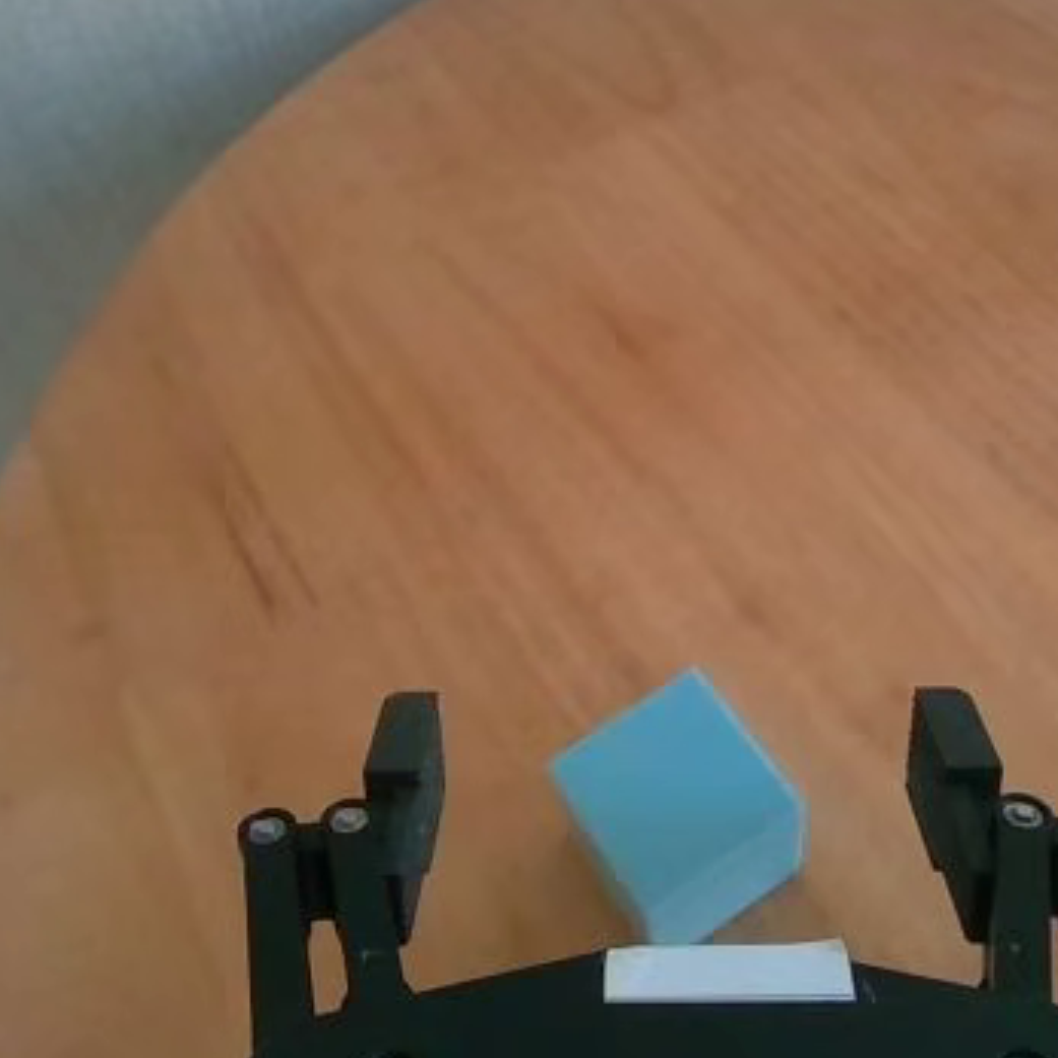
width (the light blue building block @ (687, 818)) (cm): 3.1
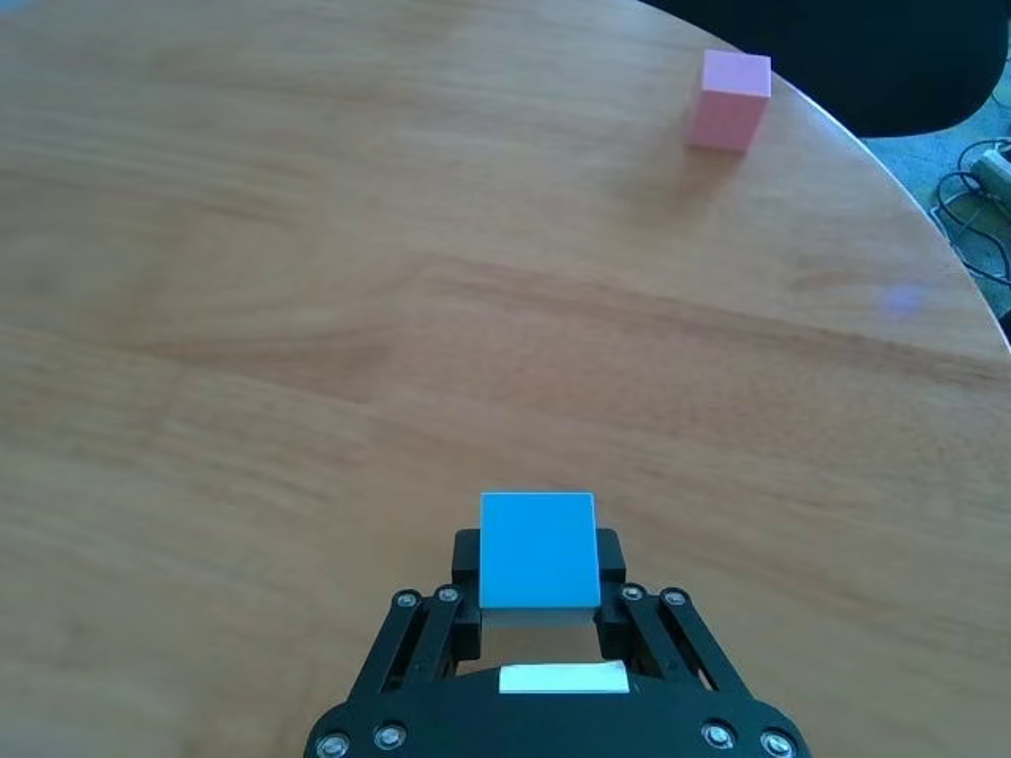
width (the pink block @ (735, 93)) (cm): 3.0
